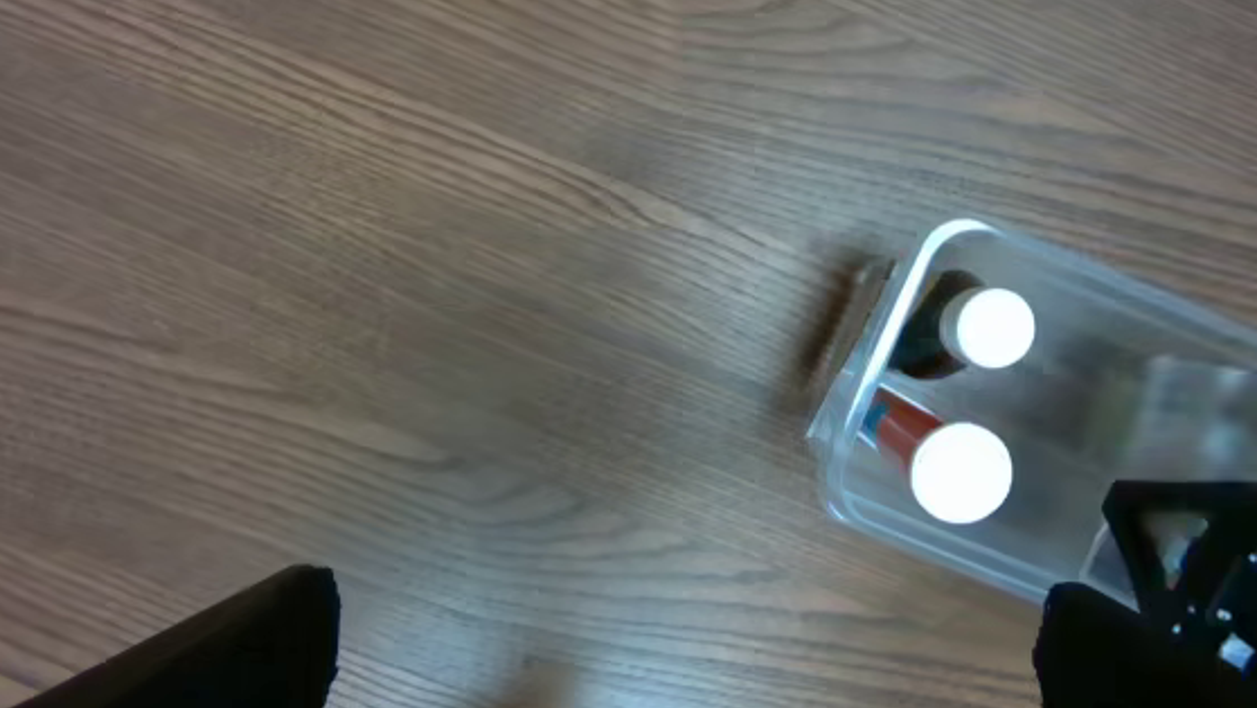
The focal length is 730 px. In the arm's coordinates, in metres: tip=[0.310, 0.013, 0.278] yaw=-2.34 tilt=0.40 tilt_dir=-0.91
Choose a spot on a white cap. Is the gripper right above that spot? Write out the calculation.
White cap: at (960, 456)
Where the gripper would land: (649, 379)
Offset right in the picture ~ 0.104 m
Offset up in the picture ~ -0.011 m
Picture right, in the arm's axes = (cos(yaw), sin(yaw)) = (cos(-2.34), sin(-2.34)) = (-0.696, -0.718)
Picture up, in the arm's axes = (-sin(yaw), cos(yaw)) = (0.718, -0.696)
Move = offset right * picture right + offset up * picture up = 0.104 * (-0.696, -0.718) + (-0.011) * (0.718, -0.696) = (-0.080, -0.067) m
Goal = tip + move = (0.310, 0.013) + (-0.080, -0.067) = (0.230, -0.054) m
Length of the move = sqrt((-0.080)**2 + (-0.067)**2) = 0.104 m
Lined up (within 0.02 m)? 0.104 >= 0.02, so no
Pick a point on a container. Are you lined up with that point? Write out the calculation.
Container: at (1149, 393)
Where the gripper would land: (649, 379)
Offset right in the picture ~ 0.273 m
Offset up in the picture ~ -0.006 m
Picture right, in the arm's axes = (cos(yaw), sin(yaw)) = (cos(-2.34), sin(-2.34)) = (-0.696, -0.718)
Picture up, in the arm's axes = (-sin(yaw), cos(yaw)) = (0.718, -0.696)
Move = offset right * picture right + offset up * picture up = 0.273 * (-0.696, -0.718) + (-0.006) * (0.718, -0.696) = (-0.194, -0.192) m
Goal = tip + move = (0.310, 0.013) + (-0.194, -0.192) = (0.116, -0.179) m
Length of the move = sqrt((-0.194)**2 + (-0.192)**2) = 0.273 m
Lined up (within 0.02 m)? 0.273 >= 0.02, so no
